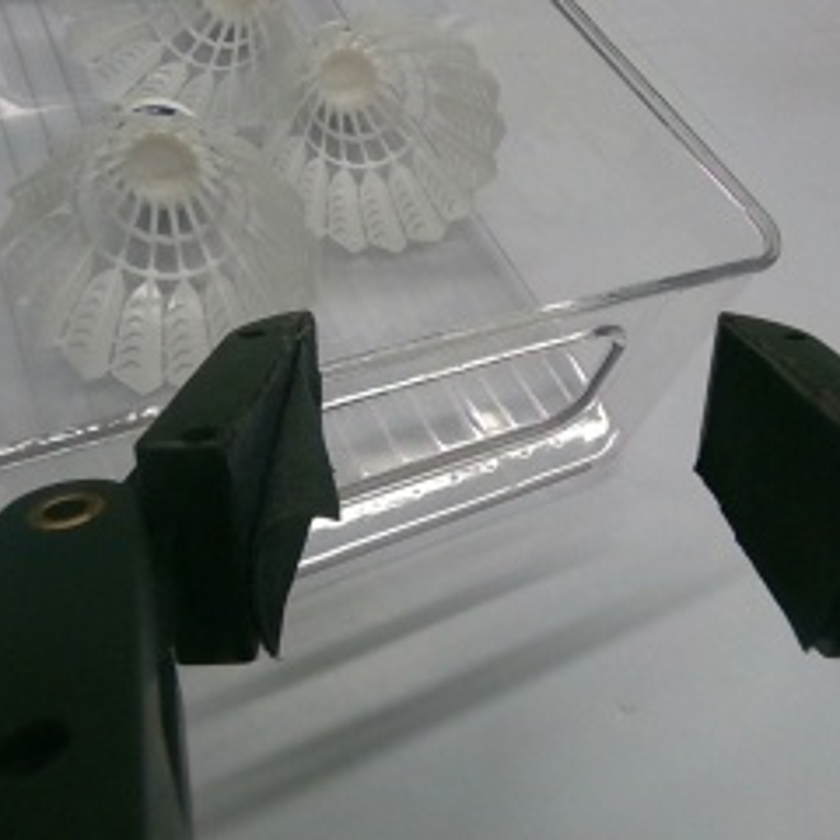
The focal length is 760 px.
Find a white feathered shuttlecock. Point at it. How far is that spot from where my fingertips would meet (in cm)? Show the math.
Where the fingertips would meet: pixel (510, 388), depth ≈ 10.8 cm
White feathered shuttlecock: pixel (386, 131), depth ≈ 23.4 cm
Forward = object depth - fingertip depth = 23.4 - 10.8 = 12.6 cm
Right of the fingertips ≈ -3.3 cm
Down from the fingertips ≈ -8.5 cm
Distance = √(forward² + right² + down²) = √(12.6² + (-3.3)² + (-8.5)²) = 15.6 cm
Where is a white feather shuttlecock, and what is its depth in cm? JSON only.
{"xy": [201, 54], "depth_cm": 24.2}
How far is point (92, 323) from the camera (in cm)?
18.7
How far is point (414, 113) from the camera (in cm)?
22.6
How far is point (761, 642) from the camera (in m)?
0.184
